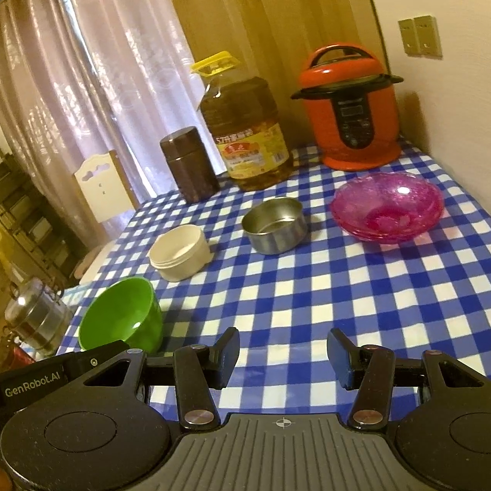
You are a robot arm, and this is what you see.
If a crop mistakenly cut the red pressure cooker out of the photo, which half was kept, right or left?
left
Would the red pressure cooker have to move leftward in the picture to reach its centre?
yes
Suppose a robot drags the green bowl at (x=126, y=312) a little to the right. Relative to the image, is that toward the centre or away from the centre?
toward the centre
